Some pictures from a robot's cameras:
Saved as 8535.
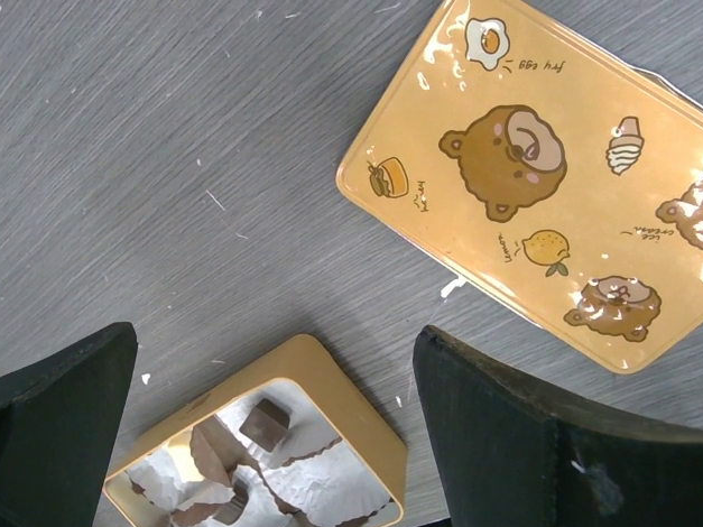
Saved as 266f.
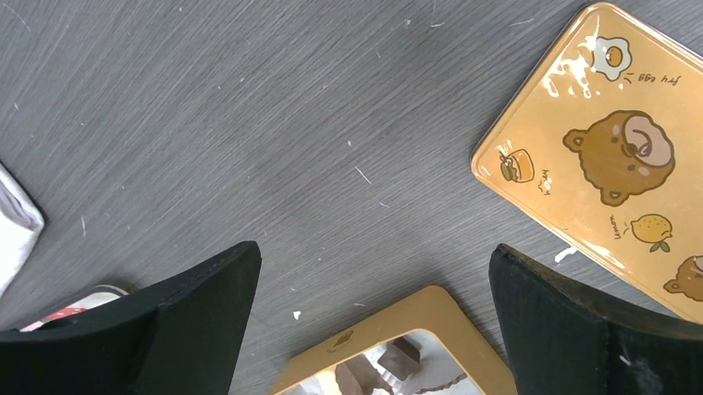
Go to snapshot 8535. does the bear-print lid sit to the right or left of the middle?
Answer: Right.
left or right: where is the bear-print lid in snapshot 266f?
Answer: Right.
